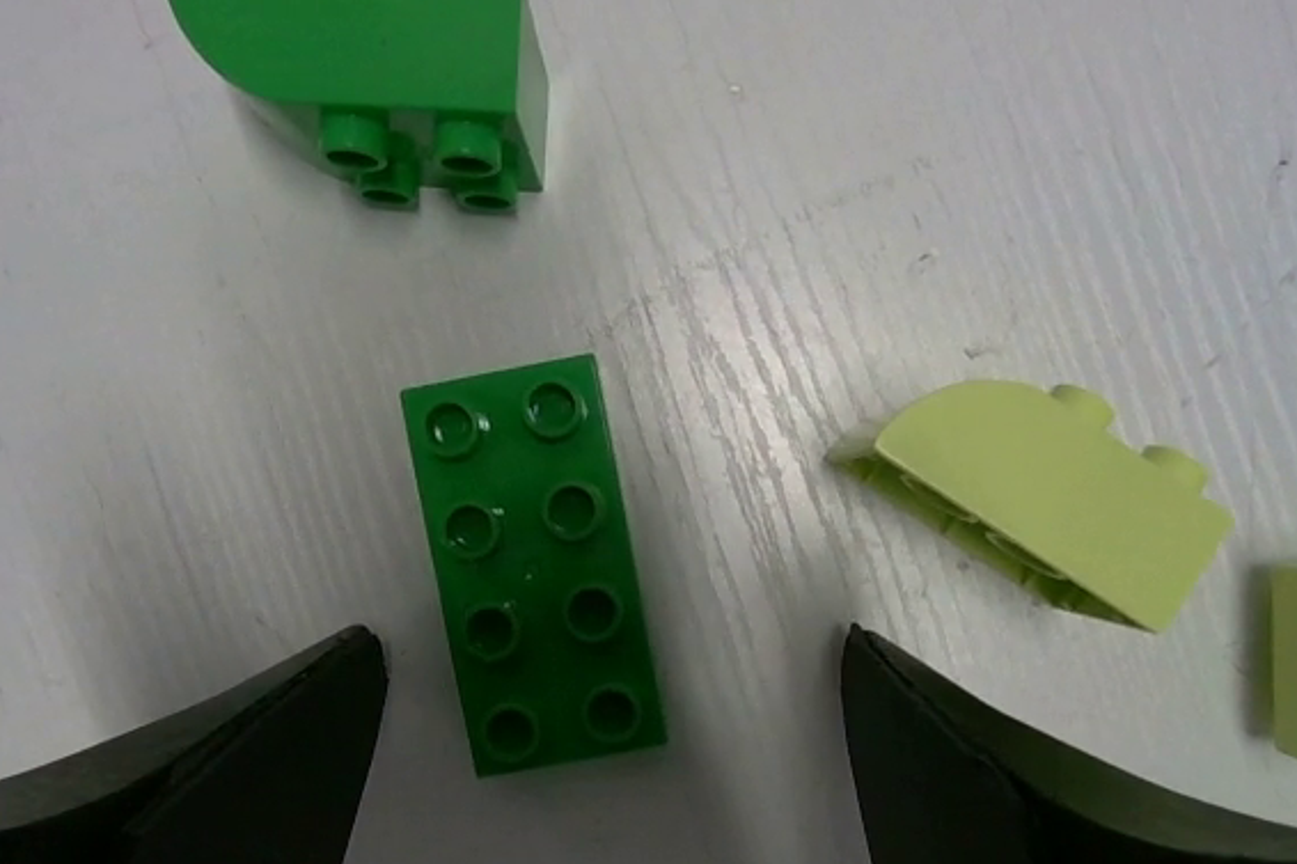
Measured across, the lime sloped brick at <1050, 503> comes to 4.5cm.
From the image, the width of the dark green two-by-four brick at <535, 564> is estimated at 3.1cm.
Taking its longest dimension, the dark green two-by-four brick at <535, 564> measures about 6.3cm.
For the dark green two-by-four brick at <535, 564> versus the rounded green brick at <363, 67>, the deeper object is the dark green two-by-four brick.
